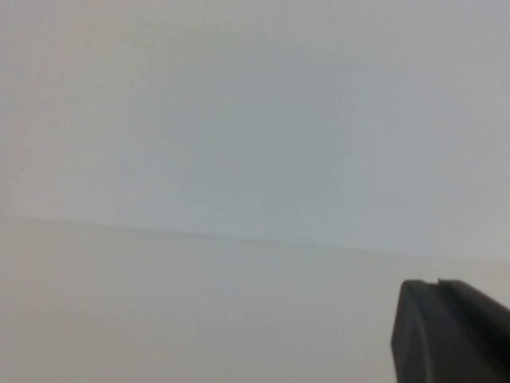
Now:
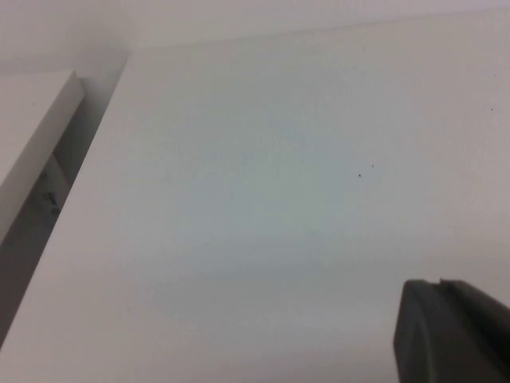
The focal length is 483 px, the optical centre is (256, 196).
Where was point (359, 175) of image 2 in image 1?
out of view
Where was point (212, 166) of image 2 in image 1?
out of view
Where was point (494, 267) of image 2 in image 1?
out of view
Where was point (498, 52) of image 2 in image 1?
[362, 325]
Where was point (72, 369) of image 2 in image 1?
out of view
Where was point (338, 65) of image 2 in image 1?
[232, 310]
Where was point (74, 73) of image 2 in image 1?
out of view
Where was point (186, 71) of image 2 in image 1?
[89, 289]
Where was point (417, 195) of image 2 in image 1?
out of view
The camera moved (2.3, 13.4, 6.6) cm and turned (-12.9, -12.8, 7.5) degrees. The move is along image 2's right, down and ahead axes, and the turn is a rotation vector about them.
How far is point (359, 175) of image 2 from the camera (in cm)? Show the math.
Match in image 1: out of view, so can't triangulate
Estimated depth ~ 36.3 cm
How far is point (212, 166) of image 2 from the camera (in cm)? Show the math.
Match in image 1: out of view, so can't triangulate
Estimated depth ~ 40.6 cm
